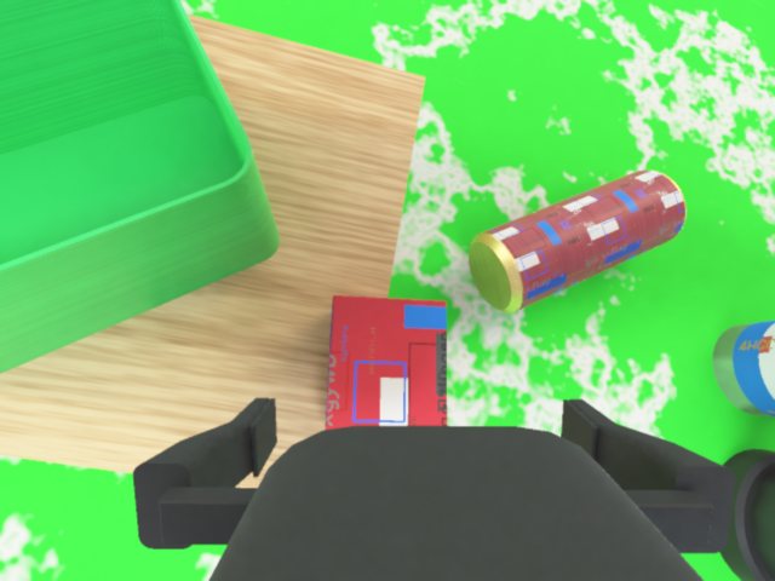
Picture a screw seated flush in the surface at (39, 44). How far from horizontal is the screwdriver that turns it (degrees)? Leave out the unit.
0
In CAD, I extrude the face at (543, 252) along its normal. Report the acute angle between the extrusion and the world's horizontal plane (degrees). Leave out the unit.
87
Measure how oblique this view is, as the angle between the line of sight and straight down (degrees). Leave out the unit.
15
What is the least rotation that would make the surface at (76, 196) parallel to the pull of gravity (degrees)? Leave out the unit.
90
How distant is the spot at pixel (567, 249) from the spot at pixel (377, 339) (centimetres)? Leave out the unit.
12.1
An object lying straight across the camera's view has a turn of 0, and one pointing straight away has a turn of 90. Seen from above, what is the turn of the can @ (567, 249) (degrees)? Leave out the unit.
24
